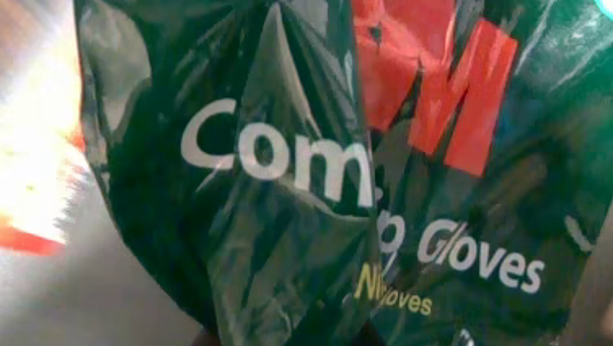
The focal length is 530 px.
proximity winner the surface at column 237, row 343 vs the surface at column 116, row 265	The surface at column 237, row 343
the surface at column 35, row 115 ↔ the surface at column 136, row 294 distance	78 mm
camera range to the surface at column 35, row 115	193 mm
the surface at column 44, row 146 depth (from camera)	195 mm
distance from the surface at column 44, row 146 to the surface at column 116, row 265	53 mm
